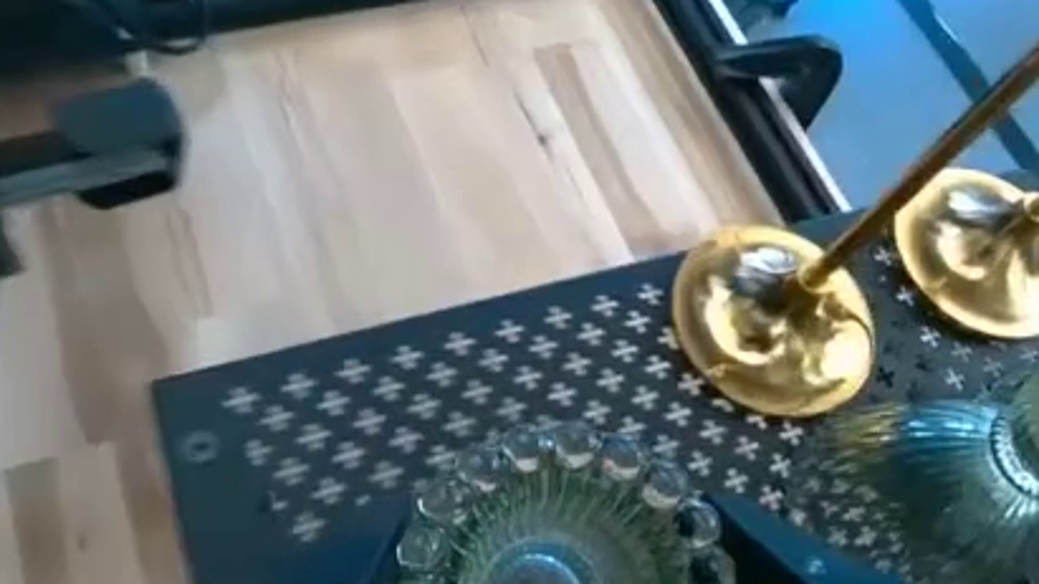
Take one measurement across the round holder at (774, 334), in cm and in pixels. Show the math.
Actual span ≈ 6.5 cm
Edge pixels: (698, 247), (849, 397)
Span in the image = √((849 - 698)² + (397 - 247)²) = 213 px
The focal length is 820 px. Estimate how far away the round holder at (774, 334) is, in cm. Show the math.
Depth = focal length · actual span / span in the image = 820 · 6.5 / 213 = 25.0 cm
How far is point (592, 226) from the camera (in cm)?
43.4
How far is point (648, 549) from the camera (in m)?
0.09
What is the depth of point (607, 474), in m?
0.10
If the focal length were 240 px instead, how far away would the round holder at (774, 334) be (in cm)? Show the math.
Depth = focal length · actual span / span in the image = 240 · 6.5 / 213 = 7.3 cm
